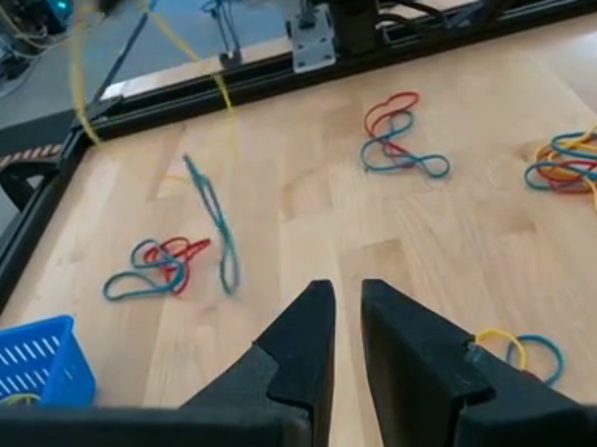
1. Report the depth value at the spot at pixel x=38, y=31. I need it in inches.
167.2 in.
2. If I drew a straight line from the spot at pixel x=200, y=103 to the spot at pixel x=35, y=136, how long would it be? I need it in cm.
~263.6 cm
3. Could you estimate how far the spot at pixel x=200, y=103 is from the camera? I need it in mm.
It's roughly 613 mm from the lens.
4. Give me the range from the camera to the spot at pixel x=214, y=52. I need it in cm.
Approximately 295.2 cm.
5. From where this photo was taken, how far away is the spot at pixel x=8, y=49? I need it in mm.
3855 mm or so.
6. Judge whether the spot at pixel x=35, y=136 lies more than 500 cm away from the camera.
no
